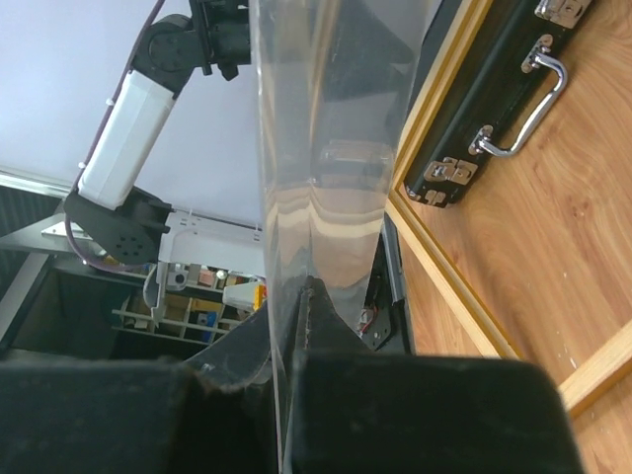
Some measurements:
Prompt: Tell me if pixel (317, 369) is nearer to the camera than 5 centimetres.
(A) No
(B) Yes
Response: B

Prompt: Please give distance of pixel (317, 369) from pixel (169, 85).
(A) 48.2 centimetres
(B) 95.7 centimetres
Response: A

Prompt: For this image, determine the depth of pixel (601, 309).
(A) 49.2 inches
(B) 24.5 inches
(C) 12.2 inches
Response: C

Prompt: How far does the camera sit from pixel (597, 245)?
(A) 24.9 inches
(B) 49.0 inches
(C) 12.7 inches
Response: C

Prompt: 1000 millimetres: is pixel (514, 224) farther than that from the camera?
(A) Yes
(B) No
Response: B

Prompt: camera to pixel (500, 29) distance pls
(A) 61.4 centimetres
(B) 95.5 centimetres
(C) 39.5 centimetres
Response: C

